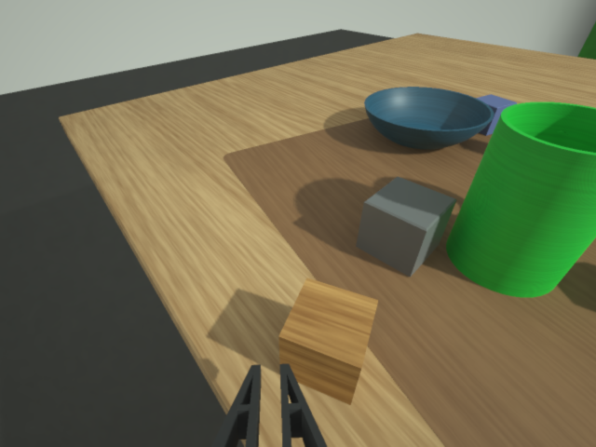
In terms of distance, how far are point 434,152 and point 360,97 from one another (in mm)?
203

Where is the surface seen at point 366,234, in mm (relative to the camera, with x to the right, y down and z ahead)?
(52, 8, 257)

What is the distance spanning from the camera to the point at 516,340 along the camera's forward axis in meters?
0.21

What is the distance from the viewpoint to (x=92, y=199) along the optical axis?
1771mm

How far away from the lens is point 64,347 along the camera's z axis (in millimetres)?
1089

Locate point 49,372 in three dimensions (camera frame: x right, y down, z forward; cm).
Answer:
(-83.1, 50.1, 102.0)

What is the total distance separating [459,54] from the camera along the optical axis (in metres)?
0.76

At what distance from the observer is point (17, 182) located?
1.90 m

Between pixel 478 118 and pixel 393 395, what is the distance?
356 millimetres

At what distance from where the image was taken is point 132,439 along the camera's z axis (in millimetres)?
891

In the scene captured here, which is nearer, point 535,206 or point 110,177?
point 535,206

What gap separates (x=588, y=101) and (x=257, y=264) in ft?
1.94

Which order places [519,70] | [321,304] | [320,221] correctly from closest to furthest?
[321,304], [320,221], [519,70]

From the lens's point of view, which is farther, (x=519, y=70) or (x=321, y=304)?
(x=519, y=70)

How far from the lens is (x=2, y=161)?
2.10m

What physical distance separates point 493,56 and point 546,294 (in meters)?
0.70

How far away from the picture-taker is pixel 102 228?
1582 mm

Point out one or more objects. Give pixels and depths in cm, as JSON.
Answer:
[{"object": "mug", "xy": [548, 193], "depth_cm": 18.9}, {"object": "block", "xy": [327, 338], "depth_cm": 16.2}, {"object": "bowl", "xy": [427, 115], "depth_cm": 45.8}]
